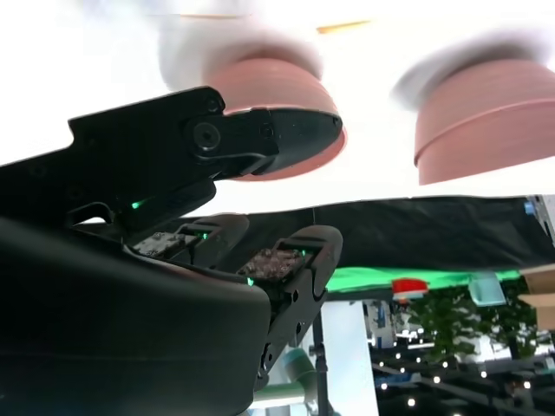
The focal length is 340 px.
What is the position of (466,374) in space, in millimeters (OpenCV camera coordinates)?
(2442, 2151, 4412)

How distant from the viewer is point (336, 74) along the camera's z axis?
26.6 cm

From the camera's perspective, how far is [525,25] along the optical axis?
0.24 meters

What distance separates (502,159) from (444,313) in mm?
3522

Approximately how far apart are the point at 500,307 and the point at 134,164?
392.0 cm

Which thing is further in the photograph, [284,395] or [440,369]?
[440,369]

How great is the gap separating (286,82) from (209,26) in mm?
57

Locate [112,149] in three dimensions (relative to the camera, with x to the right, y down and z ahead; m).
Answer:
(-0.037, -0.013, 0.075)

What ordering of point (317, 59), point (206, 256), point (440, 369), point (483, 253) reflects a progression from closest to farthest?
point (206, 256)
point (317, 59)
point (483, 253)
point (440, 369)

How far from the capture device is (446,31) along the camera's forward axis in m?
0.24

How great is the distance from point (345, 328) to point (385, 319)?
356.7cm

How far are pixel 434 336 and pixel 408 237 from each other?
2.88m

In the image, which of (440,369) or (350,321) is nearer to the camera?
(350,321)

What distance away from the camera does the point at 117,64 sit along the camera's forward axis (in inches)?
8.88

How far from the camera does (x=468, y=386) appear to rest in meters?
4.40

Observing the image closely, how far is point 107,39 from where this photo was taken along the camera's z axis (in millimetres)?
205

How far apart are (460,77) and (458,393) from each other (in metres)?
5.41

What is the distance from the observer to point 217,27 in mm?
207

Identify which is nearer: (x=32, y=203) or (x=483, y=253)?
(x=32, y=203)

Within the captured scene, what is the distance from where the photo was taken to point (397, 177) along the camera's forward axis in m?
0.51

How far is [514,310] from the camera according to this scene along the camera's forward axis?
320.3cm

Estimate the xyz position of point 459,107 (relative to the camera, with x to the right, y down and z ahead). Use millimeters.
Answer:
(138, -79, 262)

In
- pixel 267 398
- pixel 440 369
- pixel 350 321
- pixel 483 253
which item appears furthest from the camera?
pixel 440 369
